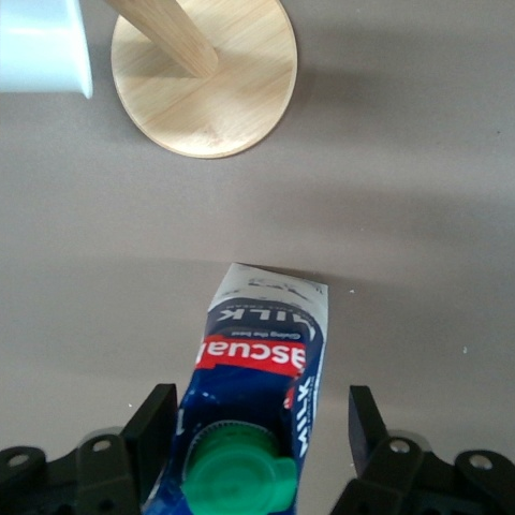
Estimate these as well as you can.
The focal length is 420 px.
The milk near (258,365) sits 3 centimeters from the gripper's fingertips.
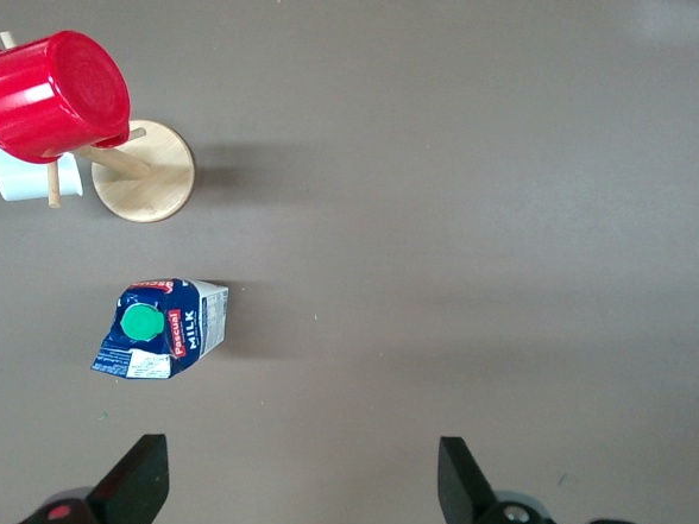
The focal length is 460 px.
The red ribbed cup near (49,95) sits 27 centimeters from the gripper's fingertips.
